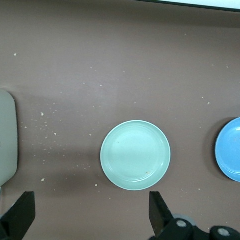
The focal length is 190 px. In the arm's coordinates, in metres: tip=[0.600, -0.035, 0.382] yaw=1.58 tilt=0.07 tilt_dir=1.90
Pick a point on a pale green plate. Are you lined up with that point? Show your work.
Pale green plate: at (136, 155)
Spot straight below the gripper: (93, 135)
Offset right in the image ≈ 0.122 m
Offset up in the image ≈ -0.062 m
Image right, in the arm's axes = (cos(yaw), sin(yaw)) = (cos(1.58), sin(1.58)) = (-0.009, 1.000)
Image up, in the arm's axes = (-sin(yaw), cos(yaw)) = (-1.000, -0.009)
Move = offset right * image right + offset up * image up = 0.122 * (-0.009, 1.000) + (-0.062) * (-1.000, -0.009) = (0.061, 0.123) m
Goal = tip + move = (0.600, -0.035) + (0.061, 0.123) = (0.661, 0.088) m
Distance to move = sqrt(0.061^2 + 0.123^2) = 0.137 m
Lined up (within 0.02 m)? 0.137 >= 0.02, so no
